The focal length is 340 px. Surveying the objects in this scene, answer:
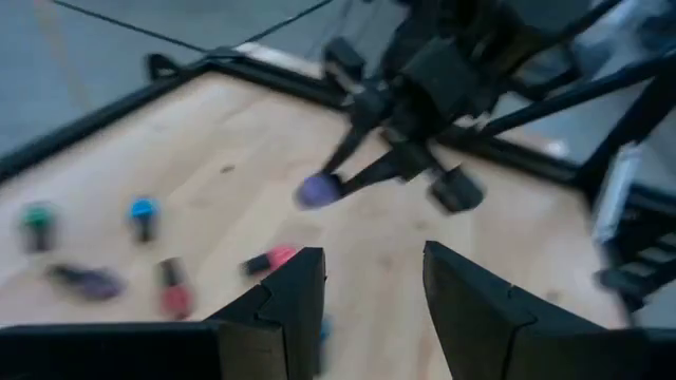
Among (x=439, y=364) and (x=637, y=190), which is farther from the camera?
(x=637, y=190)

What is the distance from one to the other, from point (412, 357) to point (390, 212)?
0.623ft

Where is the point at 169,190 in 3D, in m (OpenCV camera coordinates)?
(-0.209, -0.004, 0.416)

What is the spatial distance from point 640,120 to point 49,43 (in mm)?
3203

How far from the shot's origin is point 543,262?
44.2 cm

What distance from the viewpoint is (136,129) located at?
48.9 centimetres

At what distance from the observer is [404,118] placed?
272mm

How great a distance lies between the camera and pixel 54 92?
1955mm

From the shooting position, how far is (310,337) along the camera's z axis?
80 mm

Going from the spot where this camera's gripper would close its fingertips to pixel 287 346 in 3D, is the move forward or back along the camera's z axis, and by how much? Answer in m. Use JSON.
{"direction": "back", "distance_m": 0.048}

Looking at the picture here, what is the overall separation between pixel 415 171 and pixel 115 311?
28.7 centimetres

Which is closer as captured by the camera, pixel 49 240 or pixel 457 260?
pixel 457 260

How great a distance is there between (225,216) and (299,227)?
0.288 ft

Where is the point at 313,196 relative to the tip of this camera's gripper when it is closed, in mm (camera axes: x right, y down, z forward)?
(-31, -17, 154)

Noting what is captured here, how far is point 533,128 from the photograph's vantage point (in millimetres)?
703

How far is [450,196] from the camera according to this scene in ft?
0.93

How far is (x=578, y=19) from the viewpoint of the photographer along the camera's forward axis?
0.21 m

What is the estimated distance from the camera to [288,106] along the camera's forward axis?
2.020ft

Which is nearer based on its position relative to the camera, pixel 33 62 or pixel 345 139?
pixel 345 139

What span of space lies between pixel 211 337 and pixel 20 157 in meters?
0.51

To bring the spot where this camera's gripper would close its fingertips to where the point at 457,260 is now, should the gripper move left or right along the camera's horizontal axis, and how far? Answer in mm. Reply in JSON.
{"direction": "right", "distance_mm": 21}

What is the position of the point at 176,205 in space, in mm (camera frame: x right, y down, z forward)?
(-193, 14, 401)

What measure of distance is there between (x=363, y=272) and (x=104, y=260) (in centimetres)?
26.4

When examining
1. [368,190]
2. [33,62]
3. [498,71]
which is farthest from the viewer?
[33,62]

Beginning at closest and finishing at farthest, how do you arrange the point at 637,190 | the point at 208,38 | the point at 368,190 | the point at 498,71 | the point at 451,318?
the point at 451,318
the point at 498,71
the point at 368,190
the point at 637,190
the point at 208,38

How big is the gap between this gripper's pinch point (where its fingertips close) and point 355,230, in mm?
317

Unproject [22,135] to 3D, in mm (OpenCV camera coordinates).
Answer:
(-1555, -285, 1655)
